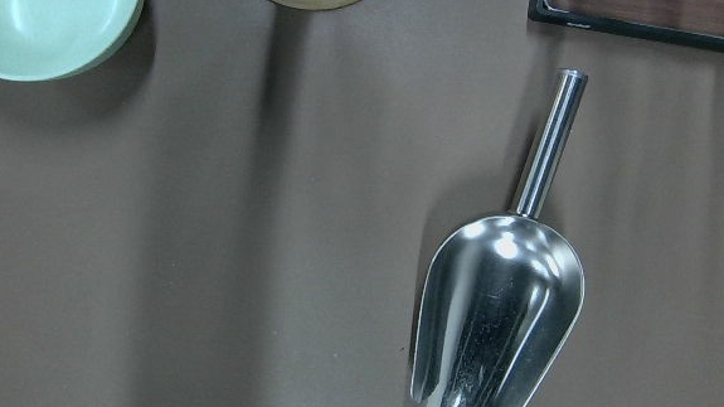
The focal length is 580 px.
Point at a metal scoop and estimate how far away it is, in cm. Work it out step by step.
Pixel: (504, 285)
Edge pixels: (471, 223), (583, 284)
Size in the image = √((583 − 471)² + (284 − 223)²) = 128 px
Real size ≈ 7.8 cm
Distance from the camera = focal length × real size / size in the image = 580 × 7.8 / 128 = 35.3 cm
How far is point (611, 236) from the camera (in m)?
0.403
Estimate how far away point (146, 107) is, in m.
0.400
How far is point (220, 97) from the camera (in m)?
0.401
